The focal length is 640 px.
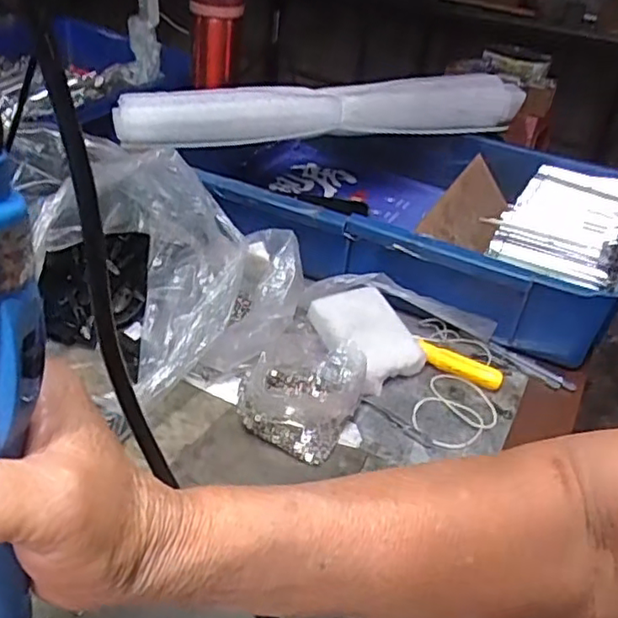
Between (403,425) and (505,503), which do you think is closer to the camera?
(505,503)

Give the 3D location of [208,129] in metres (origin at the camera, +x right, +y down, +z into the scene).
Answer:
(-0.092, -0.165, 0.585)

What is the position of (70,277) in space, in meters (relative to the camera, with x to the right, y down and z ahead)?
(-0.192, -0.025, 0.508)

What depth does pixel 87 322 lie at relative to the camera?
0.477 meters

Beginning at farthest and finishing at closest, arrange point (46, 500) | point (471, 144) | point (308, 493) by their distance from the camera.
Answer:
point (471, 144) > point (308, 493) > point (46, 500)

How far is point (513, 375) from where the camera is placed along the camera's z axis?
495 mm

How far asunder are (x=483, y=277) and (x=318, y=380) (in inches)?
5.75

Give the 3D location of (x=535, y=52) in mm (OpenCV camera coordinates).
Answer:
(511, -578, 1475)

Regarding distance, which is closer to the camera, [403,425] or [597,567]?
[597,567]

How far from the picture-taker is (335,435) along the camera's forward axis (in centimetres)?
41.9

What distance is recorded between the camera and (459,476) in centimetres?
26.4

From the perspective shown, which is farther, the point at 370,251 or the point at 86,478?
the point at 370,251

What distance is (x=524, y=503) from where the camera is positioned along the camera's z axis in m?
0.254

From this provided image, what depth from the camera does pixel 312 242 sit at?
53.2cm

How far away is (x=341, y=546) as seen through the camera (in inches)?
9.23

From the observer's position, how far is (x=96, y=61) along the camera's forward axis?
89.3cm

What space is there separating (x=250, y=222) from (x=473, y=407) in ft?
0.785

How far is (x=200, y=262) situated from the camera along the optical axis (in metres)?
0.480

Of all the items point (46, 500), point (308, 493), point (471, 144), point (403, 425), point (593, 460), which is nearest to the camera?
point (46, 500)

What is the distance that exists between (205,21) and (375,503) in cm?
58.7

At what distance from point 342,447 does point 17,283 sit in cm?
29.0

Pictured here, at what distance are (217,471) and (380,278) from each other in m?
0.209

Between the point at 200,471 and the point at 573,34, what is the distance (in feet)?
4.730
